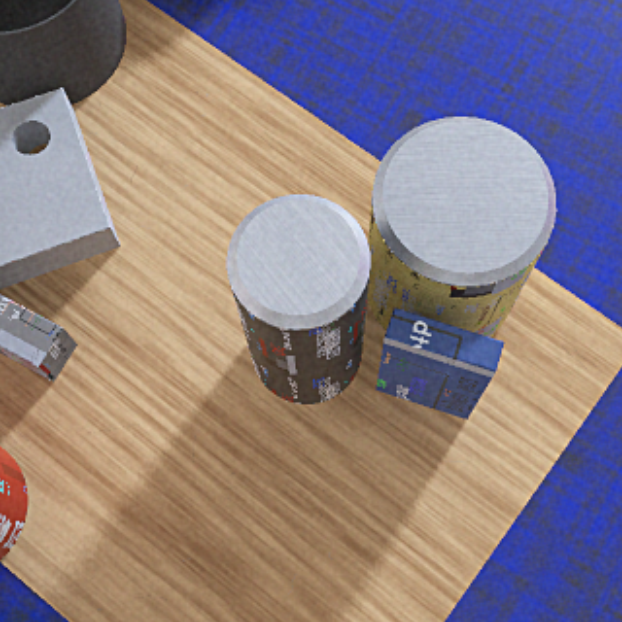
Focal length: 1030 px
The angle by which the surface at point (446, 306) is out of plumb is 0 deg.
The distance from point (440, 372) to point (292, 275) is 9 centimeters.
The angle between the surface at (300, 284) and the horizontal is 0 deg.
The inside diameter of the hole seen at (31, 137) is 2 centimeters.
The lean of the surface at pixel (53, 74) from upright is 0 deg.
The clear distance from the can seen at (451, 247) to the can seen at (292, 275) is 1 centimeter.
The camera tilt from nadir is 18 deg.
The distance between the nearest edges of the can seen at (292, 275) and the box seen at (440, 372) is 1 centimeter.
